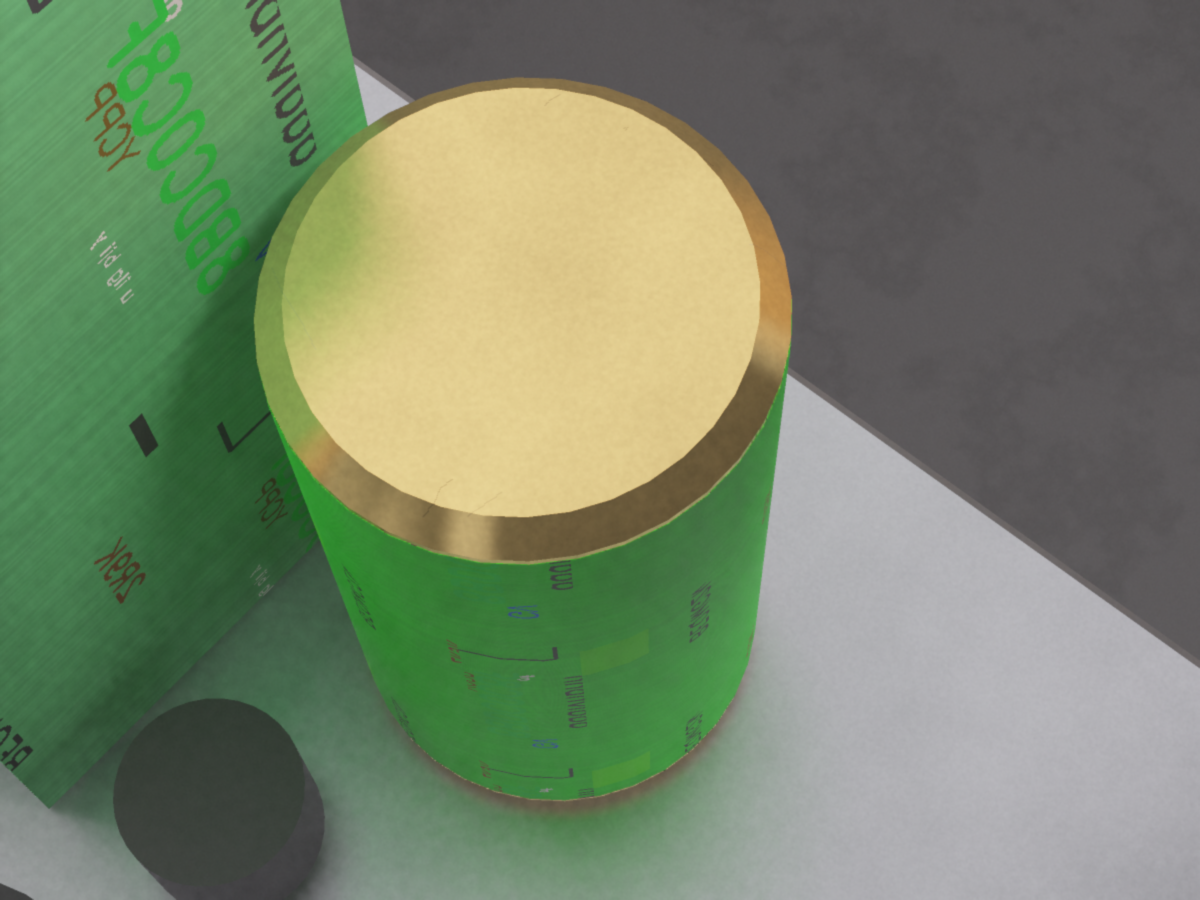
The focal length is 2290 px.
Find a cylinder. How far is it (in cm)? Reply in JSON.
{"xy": [219, 803], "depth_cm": 35.5}
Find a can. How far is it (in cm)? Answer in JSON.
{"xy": [535, 422], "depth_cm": 27.1}
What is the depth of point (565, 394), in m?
0.272
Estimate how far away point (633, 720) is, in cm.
33.9
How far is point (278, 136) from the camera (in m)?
0.292
